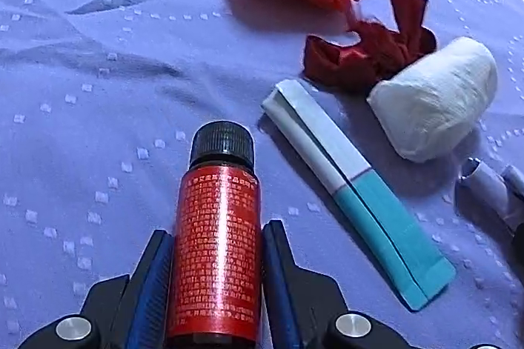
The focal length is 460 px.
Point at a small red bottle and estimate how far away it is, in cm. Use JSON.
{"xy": [216, 298], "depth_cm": 10.0}
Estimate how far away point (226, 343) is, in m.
0.095
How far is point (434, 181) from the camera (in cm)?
17.0
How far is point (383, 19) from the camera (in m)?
0.241
